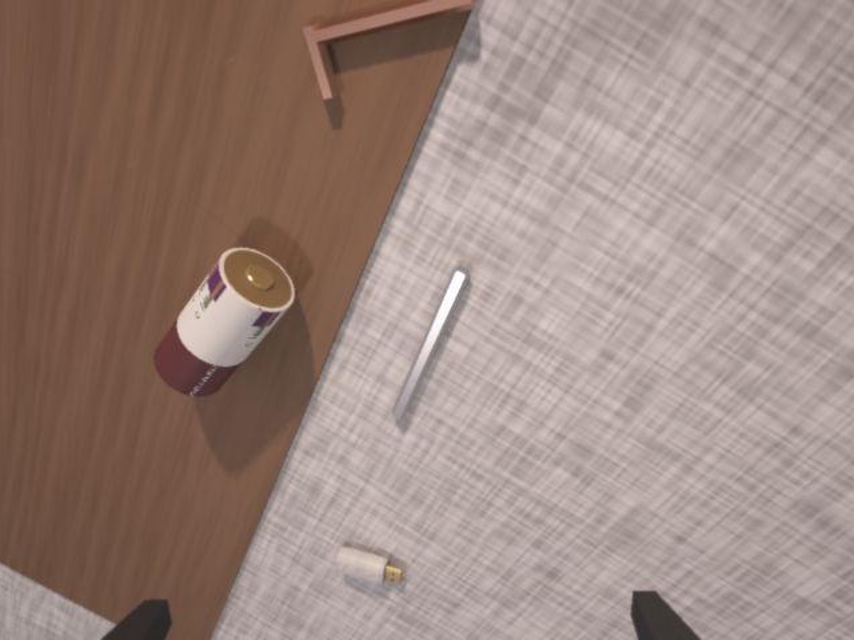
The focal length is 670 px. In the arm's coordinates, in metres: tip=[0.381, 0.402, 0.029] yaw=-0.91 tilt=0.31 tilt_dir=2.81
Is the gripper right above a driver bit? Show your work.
Driver bit: at (431, 340)
Going straight down, the gripper lands at: (503, 333)
Offset right in the picture ≈ -0.024 m
Offset up in the picture ≈ -0.003 m
Picture right, in the arm's axes = (cos(yaw), sin(yaw)) = (cos(-0.91), sin(-0.91)) = (0.614, -0.790)
Picture up, in the arm's axes = (-sin(yaw), cos(yaw)) = (0.790, 0.614)
Move = offset right · picture right + offset up · picture up = -0.024 · (0.614, -0.790) + (-0.003) · (0.790, 0.614) = (-0.017, 0.017) m
Goal = tip + move = (0.381, 0.402) + (-0.017, 0.017) = (0.364, 0.419) m
Length of the move = √((-0.017)² + 0.017²) = 0.024 m
Lined up (within 0.02 m)? 0.024 ≥ 0.02, so no
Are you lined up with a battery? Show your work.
Battery: at (223, 322)
Going straight down, the gripper lands at: (503, 333)
Offset right in the picture ≈ -0.083 m
Offset up in the picture ≈ 0.009 m
Picture right, in the arm's axes = (cos(yaw), sin(yaw)) = (cos(-0.91), sin(-0.91)) = (0.614, -0.790)
Picture up, in the arm's axes = (-sin(yaw), cos(yaw)) = (0.790, 0.614)
Move = offset right · picture right + offset up · picture up = -0.083 · (0.614, -0.790) + 0.009 · (0.790, 0.614) = (-0.044, 0.071) m
Goal = tip + move = (0.381, 0.402) + (-0.044, 0.071) = (0.337, 0.473) m
Length of the move = √((-0.044)² + 0.071²) = 0.084 m
Lined up (within 0.02 m)? 0.084 ≥ 0.02, so no
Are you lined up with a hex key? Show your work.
Hex key: at (368, 27)
Going straight down, the gripper lands at: (503, 333)
Offset right in the picture ≈ -0.038 m
Offset up in the picture ≈ 0.091 m
Picture right, in the arm's axes = (cos(yaw), sin(yaw)) = (cos(-0.91), sin(-0.91)) = (0.614, -0.790)
Picture up, in the arm's axes = (-sin(yaw), cos(yaw)) = (0.790, 0.614)
Move = offset right · picture right + offset up · picture up = -0.038 · (0.614, -0.790) + 0.091 · (0.790, 0.614) = (0.049, 0.086) m
Goal = tip + move = (0.381, 0.402) + (0.049, 0.086) = (0.430, 0.488) m
Length of the move = √(0.049² + 0.086²) = 0.099 m
Lined up (within 0.02 m)? 0.099 ≥ 0.02, so no
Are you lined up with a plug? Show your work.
Plug: at (367, 567)
Going straight down, the gripper lands at: (503, 333)
Offset right in the picture ≈ -0.053 m
Offset up in the picture ≈ -0.114 m
Picture right, in the arm's axes = (cos(yaw), sin(yaw)) = (cos(-0.91), sin(-0.91)) = (0.614, -0.790)
Picture up, in the arm's axes = (-sin(yaw), cos(yaw)) = (0.790, 0.614)
Move = offset right · picture right + offset up · picture up = -0.053 · (0.614, -0.790) + (-0.114) · (0.790, 0.614) = (-0.123, -0.028) m
Goal = tip + move = (0.381, 0.402) + (-0.123, -0.028) = (0.258, 0.374) m
Length of the move = √((-0.123)² + (-0.028)²) = 0.126 m
Lined up (within 0.02 m)? 0.126 ≥ 0.02, so no
